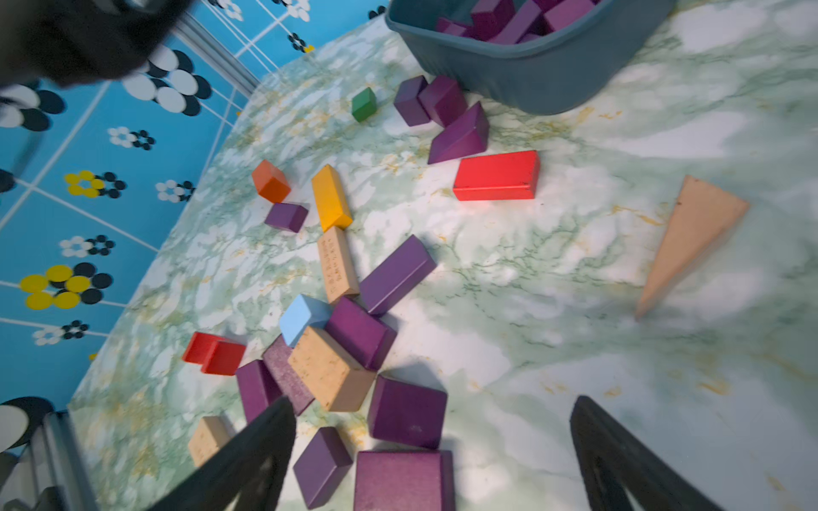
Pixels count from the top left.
sideways offset of the red block seen at (498,176) from fingertips (metres) = right 0.051
tool tip to the purple bar seen at (356,331) (metres) = 0.127
the purple brick seen at (404,268) side relative to gripper (left/right) = left
gripper approach offset of the red block seen at (498,176) (metres) = 0.143
